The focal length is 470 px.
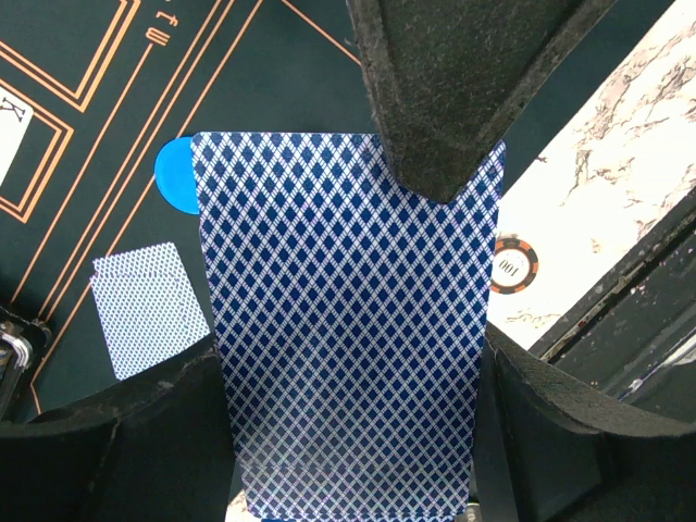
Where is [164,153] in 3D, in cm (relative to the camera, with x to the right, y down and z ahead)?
(-11.6, -6.8, 30.8)

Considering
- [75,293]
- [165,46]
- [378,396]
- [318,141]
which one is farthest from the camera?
[75,293]

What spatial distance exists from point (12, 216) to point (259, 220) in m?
0.318

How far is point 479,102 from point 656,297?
0.326 metres

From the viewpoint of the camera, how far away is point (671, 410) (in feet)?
1.149

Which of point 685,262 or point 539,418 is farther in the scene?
point 685,262

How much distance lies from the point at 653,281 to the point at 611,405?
29.8 cm

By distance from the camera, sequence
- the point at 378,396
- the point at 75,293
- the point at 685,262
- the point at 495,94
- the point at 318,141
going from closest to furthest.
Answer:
the point at 495,94 → the point at 318,141 → the point at 378,396 → the point at 685,262 → the point at 75,293

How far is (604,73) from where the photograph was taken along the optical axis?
27.4 cm

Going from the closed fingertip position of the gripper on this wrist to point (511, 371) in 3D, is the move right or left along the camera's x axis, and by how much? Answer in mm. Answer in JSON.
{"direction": "right", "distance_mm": 30}

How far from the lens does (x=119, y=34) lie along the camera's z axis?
0.953 ft

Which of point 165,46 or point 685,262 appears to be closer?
point 165,46

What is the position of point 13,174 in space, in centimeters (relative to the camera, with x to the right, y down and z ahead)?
(-22.1, -5.7, 32.7)

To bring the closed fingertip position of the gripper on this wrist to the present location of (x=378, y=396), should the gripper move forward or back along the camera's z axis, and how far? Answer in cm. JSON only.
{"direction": "back", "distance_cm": 3.4}

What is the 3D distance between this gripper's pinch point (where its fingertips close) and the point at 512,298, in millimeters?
215

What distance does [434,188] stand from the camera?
0.082m

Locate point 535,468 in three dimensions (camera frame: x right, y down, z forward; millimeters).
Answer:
(32, 35, 77)

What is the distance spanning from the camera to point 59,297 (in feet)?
1.173

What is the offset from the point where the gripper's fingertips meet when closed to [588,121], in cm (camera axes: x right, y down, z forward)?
(14.7, -10.8, 13.5)

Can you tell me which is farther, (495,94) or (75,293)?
(75,293)

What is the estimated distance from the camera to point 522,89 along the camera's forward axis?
70mm

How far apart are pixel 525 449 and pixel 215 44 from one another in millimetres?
285

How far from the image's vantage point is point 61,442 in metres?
0.056

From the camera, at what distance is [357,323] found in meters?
0.108

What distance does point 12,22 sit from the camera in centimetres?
29.4

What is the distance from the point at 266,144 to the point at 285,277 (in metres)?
0.029

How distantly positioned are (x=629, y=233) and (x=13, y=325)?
426 millimetres
